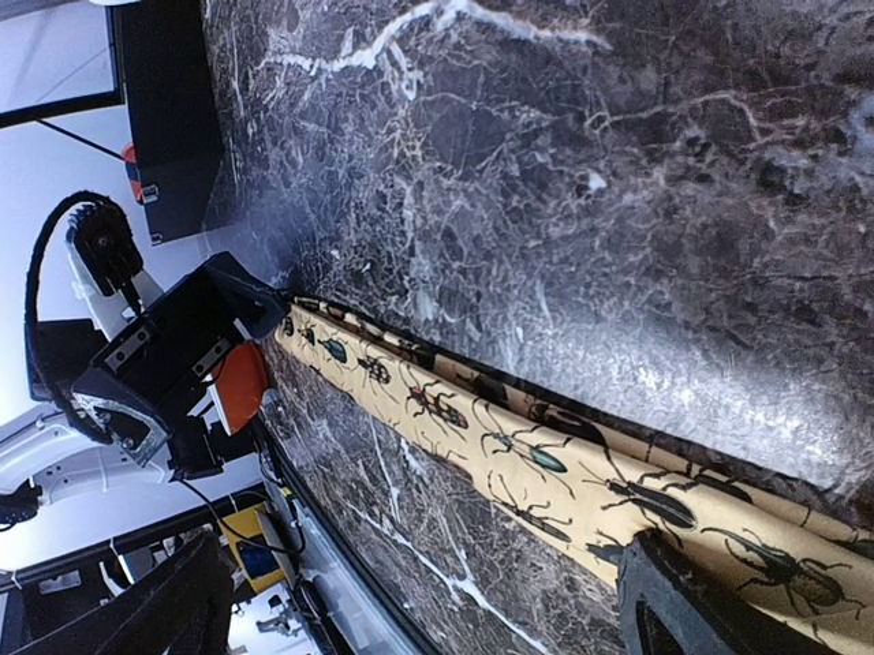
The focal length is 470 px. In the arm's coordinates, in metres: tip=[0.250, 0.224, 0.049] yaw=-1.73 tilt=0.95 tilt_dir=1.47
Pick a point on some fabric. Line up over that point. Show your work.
Fabric: at (581, 483)
Spot straight below the gripper: (539, 493)
Offset right in the picture ~ 0.011 m
Offset up in the picture ~ 0.013 m
Picture right, in the arm's axes = (cos(yaw), sin(yaw)) = (cos(-1.73), sin(-1.73)) = (-0.159, -0.987)
Picture up, in the arm's axes = (-sin(yaw), cos(yaw)) = (0.987, -0.159)
Move = offset right * picture right + offset up * picture up = 0.011 * (-0.159, -0.987) + 0.013 * (0.987, -0.159) = (0.011, -0.013) m
New position = tip + move = (0.250, 0.224) + (0.011, -0.013) = (0.261, 0.211) m
Distance to move = sqrt(0.011**2 + (-0.013)**2) = 0.017 m
Lined up before moving (within 0.02 m)? 0.017 < 0.02, so yes
